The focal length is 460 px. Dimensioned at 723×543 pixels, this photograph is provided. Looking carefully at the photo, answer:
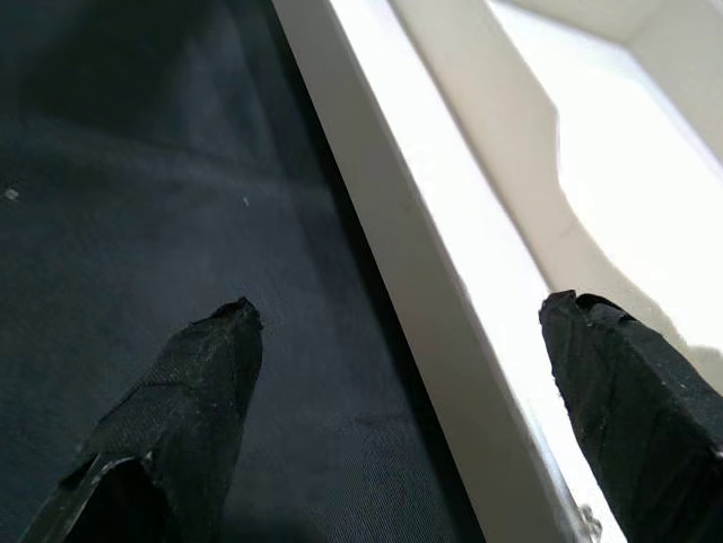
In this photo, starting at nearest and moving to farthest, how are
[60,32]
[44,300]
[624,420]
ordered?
1. [624,420]
2. [44,300]
3. [60,32]

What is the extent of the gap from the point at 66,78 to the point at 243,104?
0.06m

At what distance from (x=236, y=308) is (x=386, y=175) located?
0.07 meters

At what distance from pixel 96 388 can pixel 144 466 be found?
6.7 cm

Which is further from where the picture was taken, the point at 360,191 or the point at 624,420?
the point at 360,191

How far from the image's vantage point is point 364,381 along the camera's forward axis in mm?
142

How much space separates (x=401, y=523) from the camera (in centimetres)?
12.6

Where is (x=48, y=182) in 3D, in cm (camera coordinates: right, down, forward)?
(-9.2, -2.4, 13.4)

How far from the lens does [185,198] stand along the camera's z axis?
150 mm

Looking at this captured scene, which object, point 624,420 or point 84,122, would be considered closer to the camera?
point 624,420

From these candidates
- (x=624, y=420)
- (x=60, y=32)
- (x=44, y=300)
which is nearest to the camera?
(x=624, y=420)

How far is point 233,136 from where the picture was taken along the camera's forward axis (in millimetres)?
170

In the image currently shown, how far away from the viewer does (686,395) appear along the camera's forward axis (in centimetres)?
6.4

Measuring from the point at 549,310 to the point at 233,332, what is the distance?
6.5 centimetres

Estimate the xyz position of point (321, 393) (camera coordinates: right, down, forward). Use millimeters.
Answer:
(-12, 37, 135)

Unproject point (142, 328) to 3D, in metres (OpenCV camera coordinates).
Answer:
(-0.060, 0.017, 0.124)

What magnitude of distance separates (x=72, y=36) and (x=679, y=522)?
213 millimetres

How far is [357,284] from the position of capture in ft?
0.52

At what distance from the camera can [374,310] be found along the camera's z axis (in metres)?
0.16

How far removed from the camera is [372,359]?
147 millimetres

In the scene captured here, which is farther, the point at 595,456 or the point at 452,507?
the point at 452,507

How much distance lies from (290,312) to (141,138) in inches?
3.09

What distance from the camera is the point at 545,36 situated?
0.942ft
